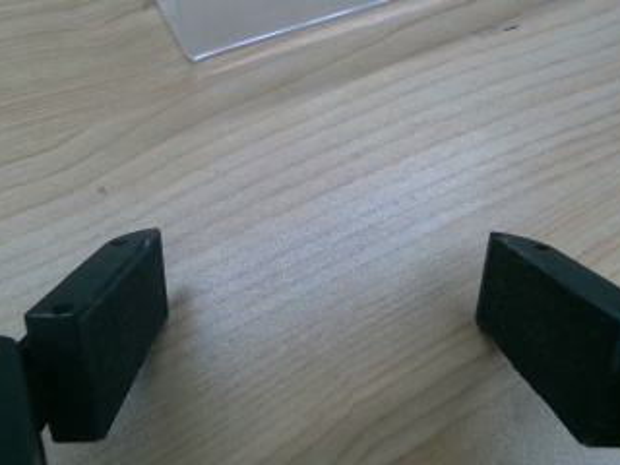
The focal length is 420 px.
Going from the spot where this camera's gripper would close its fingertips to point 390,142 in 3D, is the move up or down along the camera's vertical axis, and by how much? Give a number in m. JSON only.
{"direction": "up", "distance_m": 0.034}

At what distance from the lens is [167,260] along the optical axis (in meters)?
0.107

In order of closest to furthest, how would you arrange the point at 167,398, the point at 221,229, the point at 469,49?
the point at 167,398
the point at 221,229
the point at 469,49

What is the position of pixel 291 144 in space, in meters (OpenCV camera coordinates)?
(-0.006, -0.027, 0.128)

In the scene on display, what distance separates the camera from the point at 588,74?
0.493 ft

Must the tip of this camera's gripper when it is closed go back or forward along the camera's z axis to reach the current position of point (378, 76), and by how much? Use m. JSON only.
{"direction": "forward", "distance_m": 0.032}

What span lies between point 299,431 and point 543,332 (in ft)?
0.172

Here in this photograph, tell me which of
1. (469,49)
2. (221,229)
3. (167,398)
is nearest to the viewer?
(167,398)

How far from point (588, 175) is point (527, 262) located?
2.85 inches

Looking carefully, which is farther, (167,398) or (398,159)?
(398,159)

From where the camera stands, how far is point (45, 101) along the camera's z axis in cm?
13.1

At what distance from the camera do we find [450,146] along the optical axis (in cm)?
13.1

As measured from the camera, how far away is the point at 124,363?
68 millimetres

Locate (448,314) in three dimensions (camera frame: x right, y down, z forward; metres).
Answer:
(0.034, 0.020, 0.105)

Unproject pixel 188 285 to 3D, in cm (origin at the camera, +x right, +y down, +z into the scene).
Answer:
(-3.1, 1.4, 10.4)

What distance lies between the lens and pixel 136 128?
0.127 meters

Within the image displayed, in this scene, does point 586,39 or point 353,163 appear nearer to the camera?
point 353,163

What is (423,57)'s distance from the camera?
15.0 centimetres

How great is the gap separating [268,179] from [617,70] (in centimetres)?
13.0

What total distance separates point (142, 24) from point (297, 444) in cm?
15.0

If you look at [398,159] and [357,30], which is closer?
[398,159]

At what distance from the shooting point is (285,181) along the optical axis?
4.78 inches

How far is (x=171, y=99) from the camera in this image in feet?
0.440

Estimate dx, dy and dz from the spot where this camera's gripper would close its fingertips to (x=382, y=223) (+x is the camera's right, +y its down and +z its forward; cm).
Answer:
(1.7, -0.9, 0.4)

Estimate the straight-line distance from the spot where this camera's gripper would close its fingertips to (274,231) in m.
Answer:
0.014

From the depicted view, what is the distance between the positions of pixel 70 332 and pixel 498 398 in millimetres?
89
